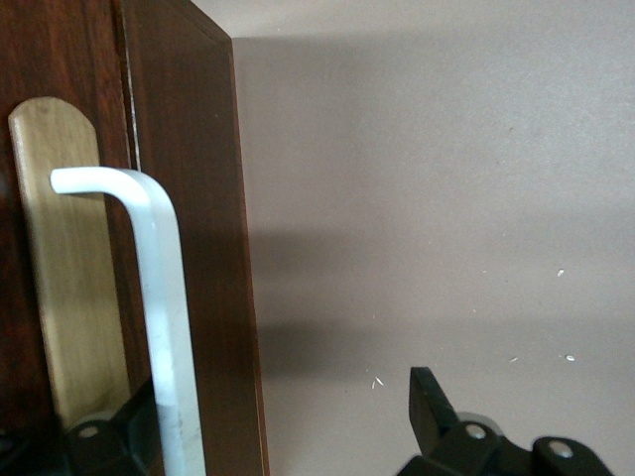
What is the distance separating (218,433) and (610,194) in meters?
0.262

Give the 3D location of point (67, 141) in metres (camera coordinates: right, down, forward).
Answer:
(-0.077, -0.031, 0.115)

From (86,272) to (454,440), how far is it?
0.390 feet

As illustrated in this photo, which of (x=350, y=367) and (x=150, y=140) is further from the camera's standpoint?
(x=350, y=367)

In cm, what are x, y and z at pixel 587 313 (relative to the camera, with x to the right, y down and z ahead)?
(16.3, 4.4, 23.3)

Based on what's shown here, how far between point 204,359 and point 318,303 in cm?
9.2

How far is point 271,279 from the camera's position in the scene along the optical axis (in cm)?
27.1

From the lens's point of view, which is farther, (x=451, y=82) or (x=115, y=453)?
(x=451, y=82)

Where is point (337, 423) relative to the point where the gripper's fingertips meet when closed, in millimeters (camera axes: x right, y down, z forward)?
(23, 70, 114)

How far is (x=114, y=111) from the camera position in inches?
5.47

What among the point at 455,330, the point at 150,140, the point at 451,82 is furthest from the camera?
the point at 455,330

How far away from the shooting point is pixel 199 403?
0.190m

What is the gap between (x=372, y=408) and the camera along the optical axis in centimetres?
27.1

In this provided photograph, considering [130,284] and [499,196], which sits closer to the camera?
[130,284]

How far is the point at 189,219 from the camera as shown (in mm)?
188

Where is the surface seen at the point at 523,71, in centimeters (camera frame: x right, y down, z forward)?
(11.8, -9.9, 22.1)

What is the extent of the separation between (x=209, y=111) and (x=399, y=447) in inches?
10.05

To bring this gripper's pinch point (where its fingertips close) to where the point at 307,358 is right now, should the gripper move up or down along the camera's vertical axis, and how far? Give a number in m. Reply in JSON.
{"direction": "down", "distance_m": 0.021}

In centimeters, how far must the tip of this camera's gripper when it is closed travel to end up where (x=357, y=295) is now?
10.6

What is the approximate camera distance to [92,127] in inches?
4.95

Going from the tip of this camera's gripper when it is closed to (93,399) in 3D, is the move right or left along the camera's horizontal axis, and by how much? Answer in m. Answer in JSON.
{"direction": "left", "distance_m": 0.062}

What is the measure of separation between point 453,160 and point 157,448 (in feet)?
0.694

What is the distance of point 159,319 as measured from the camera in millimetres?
108

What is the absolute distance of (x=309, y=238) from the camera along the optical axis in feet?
0.858

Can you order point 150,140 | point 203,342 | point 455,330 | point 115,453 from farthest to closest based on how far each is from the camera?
point 455,330, point 203,342, point 150,140, point 115,453

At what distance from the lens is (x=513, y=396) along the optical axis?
249 mm

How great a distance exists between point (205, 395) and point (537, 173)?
0.740 feet
